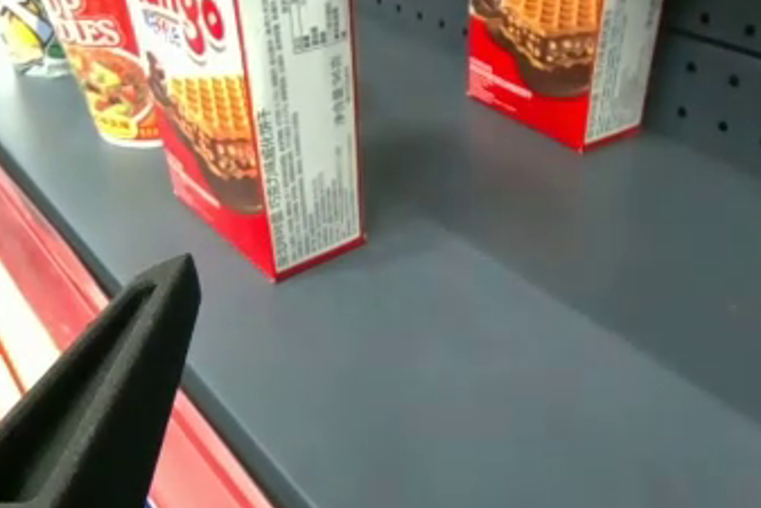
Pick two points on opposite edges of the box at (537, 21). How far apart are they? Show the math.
Actual span ≈ 9.4 cm
Opposite edges: (471, 19), (658, 25)
Apparent span = √((658 - 471)² + (25 - 19)²) = 187 px
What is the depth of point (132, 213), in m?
0.324
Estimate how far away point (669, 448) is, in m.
0.224
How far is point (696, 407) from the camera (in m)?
0.236
